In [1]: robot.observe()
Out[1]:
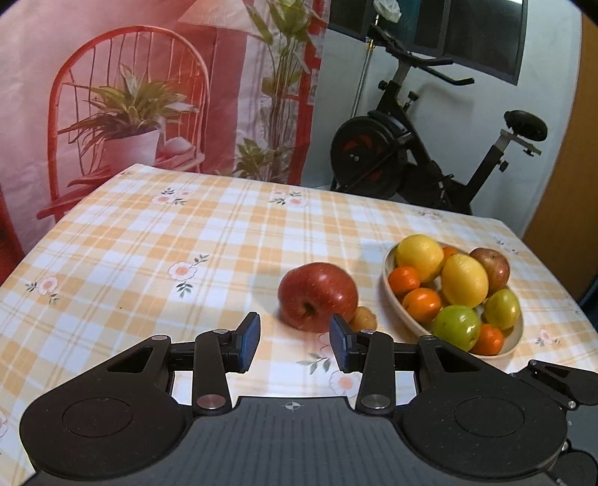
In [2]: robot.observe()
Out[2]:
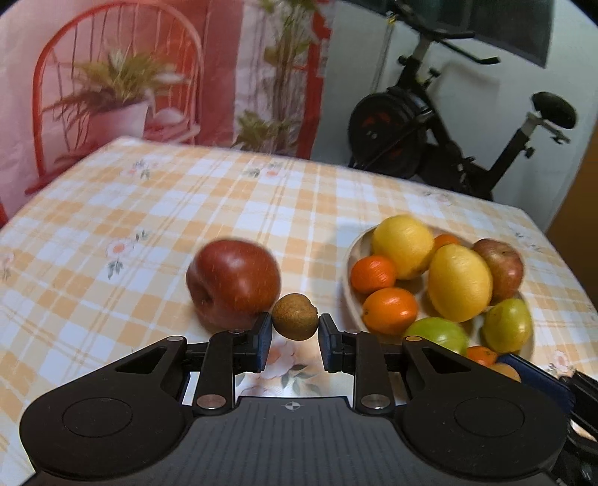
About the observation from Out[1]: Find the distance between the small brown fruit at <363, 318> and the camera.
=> 0.230 meters
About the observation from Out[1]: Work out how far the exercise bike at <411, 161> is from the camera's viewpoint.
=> 1.239 meters
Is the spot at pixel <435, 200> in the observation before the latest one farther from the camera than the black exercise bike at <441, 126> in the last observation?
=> yes
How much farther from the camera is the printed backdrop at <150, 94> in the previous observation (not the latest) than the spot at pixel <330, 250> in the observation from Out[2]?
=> 0.204 meters
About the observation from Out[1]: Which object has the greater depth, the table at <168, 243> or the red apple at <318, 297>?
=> the table
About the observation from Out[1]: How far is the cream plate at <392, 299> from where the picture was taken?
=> 0.254 meters
